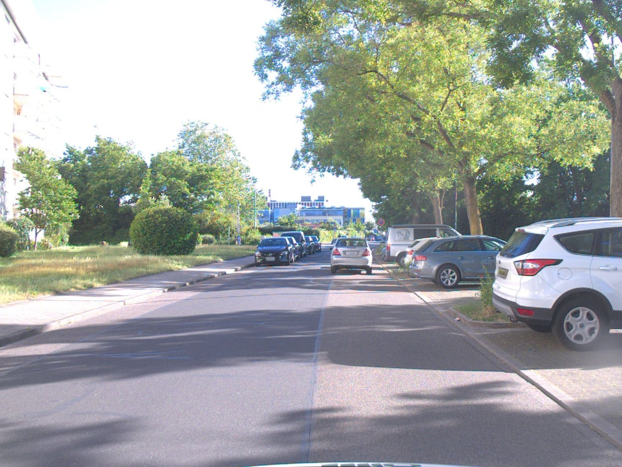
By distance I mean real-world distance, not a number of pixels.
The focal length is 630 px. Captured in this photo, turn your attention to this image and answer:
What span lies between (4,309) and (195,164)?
6556 centimetres

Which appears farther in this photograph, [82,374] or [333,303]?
[333,303]

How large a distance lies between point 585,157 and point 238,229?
58.7 meters

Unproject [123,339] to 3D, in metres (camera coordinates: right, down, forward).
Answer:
(-2.71, 1.46, 9.22)

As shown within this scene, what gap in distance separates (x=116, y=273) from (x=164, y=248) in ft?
47.4

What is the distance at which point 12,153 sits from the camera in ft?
162

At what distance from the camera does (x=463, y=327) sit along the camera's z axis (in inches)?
413

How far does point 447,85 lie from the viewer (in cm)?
2084

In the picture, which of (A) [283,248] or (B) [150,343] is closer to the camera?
(B) [150,343]

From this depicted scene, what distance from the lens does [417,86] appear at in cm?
2095

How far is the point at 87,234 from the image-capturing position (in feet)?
260

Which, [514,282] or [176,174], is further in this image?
[176,174]

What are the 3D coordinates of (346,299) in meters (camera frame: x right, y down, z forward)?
(0.84, 1.48, 14.64)

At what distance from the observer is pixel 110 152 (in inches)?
3070

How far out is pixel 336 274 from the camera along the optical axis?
23.8 metres

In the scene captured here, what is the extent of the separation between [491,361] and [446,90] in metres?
15.3

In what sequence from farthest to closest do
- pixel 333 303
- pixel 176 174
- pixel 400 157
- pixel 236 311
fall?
pixel 176 174
pixel 400 157
pixel 333 303
pixel 236 311

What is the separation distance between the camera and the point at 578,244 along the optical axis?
8.39 metres

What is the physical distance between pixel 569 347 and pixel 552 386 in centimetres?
224

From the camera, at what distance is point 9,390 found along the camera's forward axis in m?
6.25

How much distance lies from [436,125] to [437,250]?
5440 mm

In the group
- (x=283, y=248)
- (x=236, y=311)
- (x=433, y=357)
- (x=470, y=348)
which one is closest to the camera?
(x=433, y=357)

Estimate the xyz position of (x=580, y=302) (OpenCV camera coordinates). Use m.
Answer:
(3.57, 0.88, 8.19)
